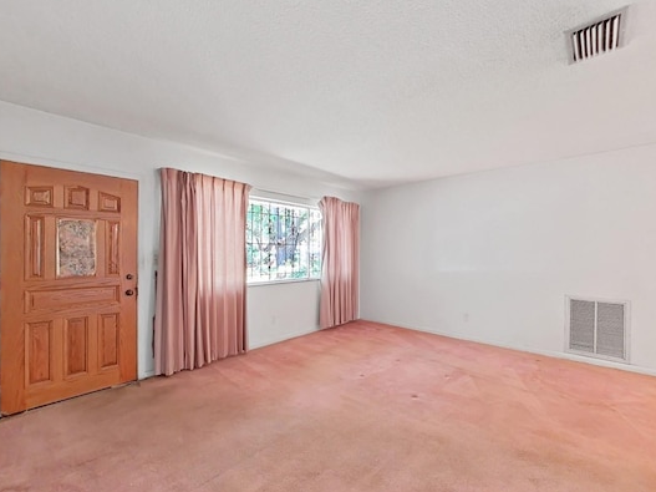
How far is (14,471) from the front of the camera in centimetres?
192

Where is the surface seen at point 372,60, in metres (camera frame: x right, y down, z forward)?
(0.27, -1.08, 1.87)

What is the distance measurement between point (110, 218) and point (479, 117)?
341cm

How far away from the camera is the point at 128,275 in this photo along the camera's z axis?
3171 mm

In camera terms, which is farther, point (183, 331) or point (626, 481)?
point (183, 331)

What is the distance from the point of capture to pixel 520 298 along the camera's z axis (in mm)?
4088

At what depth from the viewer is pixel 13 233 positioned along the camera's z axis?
2.59m

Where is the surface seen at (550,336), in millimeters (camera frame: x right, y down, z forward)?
(2760, 1122, 3822)

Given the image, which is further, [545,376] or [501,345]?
[501,345]

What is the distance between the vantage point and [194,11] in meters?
1.54

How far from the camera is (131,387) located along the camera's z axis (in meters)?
3.04

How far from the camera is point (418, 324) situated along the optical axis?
5.15 metres

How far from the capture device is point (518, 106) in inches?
95.0

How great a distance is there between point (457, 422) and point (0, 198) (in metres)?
3.88

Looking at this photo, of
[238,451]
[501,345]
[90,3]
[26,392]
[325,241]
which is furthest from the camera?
[325,241]

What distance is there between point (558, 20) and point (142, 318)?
391 centimetres

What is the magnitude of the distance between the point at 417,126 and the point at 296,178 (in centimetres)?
229

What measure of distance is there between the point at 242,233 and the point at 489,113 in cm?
292

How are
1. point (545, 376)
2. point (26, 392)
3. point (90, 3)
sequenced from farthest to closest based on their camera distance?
point (545, 376), point (26, 392), point (90, 3)

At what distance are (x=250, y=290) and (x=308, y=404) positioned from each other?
1.88 meters

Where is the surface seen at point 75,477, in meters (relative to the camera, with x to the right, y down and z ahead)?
(-1.44, 1.32, 1.86)

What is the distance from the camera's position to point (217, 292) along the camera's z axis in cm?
375

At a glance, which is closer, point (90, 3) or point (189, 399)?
point (90, 3)
